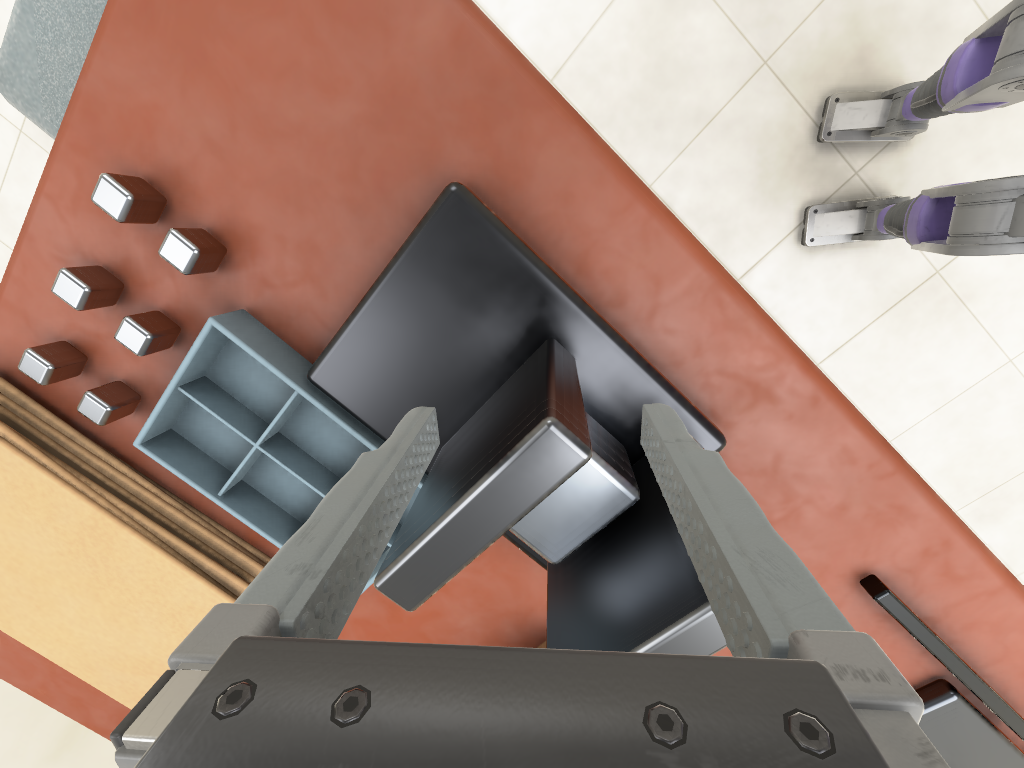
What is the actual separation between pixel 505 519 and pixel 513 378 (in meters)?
0.117

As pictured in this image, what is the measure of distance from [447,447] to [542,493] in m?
0.136

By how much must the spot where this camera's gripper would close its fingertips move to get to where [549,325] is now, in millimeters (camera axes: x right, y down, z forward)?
(15, -55, 107)

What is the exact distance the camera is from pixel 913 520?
329mm

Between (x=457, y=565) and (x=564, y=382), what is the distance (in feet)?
0.318

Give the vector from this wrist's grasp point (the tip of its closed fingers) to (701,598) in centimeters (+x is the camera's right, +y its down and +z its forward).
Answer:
(7.3, 7.7, 1.5)

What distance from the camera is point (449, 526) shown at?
17.4cm

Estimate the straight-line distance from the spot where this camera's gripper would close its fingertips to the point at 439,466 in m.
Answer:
0.115

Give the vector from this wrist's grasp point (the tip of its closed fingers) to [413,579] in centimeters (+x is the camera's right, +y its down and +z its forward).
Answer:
(-5.4, 7.1, 1.9)

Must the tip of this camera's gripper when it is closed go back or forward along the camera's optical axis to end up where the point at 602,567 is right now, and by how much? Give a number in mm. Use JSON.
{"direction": "forward", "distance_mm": 82}

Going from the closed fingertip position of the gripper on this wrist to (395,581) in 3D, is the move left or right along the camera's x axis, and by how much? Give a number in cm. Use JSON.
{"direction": "left", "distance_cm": 6.2}

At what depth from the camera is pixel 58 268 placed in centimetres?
32.2

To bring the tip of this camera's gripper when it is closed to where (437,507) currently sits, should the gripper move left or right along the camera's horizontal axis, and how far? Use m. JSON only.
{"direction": "left", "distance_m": 0.044}

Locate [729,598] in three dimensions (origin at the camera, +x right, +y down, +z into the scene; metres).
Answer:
(0.043, 0.043, 0.083)

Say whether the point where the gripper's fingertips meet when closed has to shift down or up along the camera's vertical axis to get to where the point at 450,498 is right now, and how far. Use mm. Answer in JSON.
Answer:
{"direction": "down", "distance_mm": 34}

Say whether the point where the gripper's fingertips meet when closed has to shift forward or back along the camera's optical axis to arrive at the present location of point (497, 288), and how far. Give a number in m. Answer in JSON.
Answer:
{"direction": "forward", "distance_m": 0.102}

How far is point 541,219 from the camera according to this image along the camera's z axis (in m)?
0.279

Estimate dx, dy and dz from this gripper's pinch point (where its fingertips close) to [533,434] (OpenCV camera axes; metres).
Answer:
(-0.002, 0.003, -0.010)

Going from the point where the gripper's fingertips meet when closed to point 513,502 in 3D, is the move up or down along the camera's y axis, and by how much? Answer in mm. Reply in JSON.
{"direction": "down", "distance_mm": 31}

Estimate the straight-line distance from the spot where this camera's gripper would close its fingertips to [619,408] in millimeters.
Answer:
139
